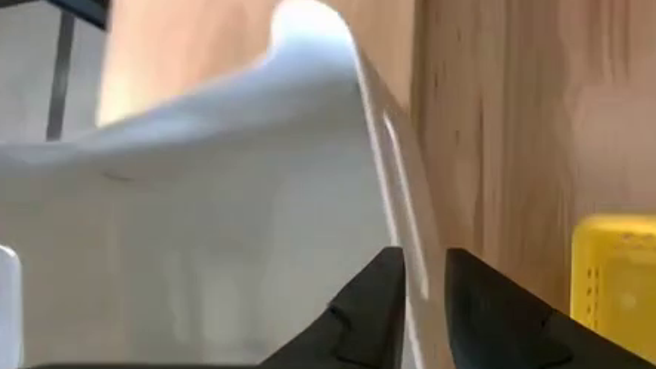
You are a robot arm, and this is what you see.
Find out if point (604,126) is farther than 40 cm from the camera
No.
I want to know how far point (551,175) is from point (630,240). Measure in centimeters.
roughly 5.9 cm
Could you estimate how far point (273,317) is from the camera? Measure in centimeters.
Estimated at 24.7 cm.
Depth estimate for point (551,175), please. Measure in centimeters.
It's 22.7 cm away.
